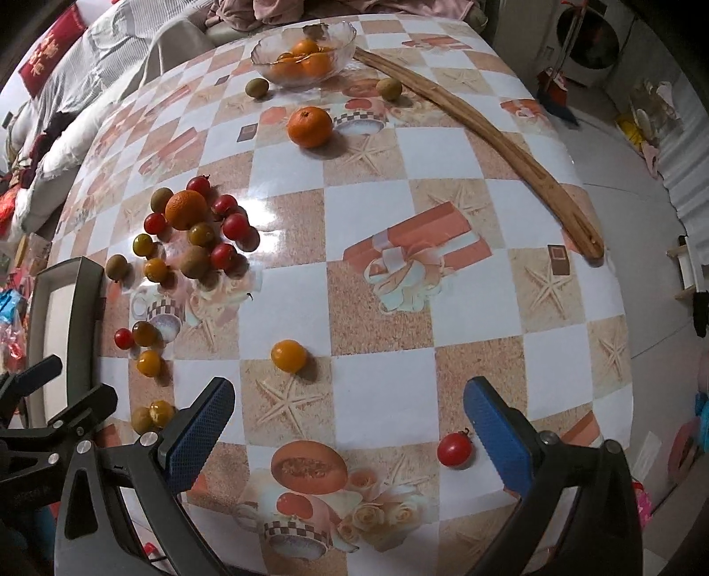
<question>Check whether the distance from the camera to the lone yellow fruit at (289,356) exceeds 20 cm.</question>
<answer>no</answer>
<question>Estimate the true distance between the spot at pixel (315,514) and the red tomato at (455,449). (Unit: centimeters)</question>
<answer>about 10.5 cm</answer>
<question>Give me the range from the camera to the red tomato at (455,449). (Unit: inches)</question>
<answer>about 5.4 in</answer>
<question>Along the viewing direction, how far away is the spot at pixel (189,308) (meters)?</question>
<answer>about 0.191 m</answer>
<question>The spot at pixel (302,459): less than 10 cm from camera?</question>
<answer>no</answer>
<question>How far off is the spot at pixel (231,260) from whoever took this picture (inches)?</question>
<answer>about 7.2 in</answer>
